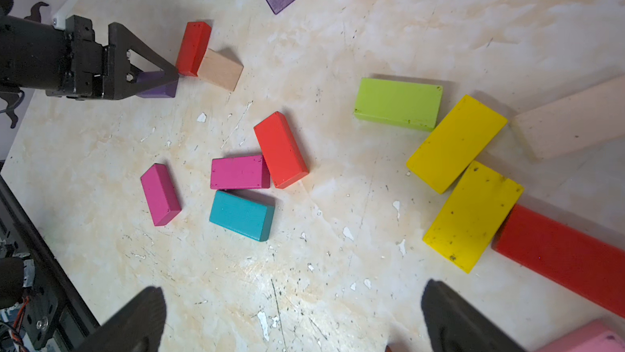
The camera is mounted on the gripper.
- finger-to-tan block located at (220, 69) gap: 0.245m
- finger-to-long red block located at (574, 259) gap: 0.164m
- finger-to-speckled yellow block located at (472, 216) gap: 0.137m
- finger-to-on-edge red block located at (192, 47) gap: 0.298m
- finger-to-lone magenta block located at (160, 194) gap: 0.249m
- finger-to-central magenta block located at (238, 171) gap: 0.173m
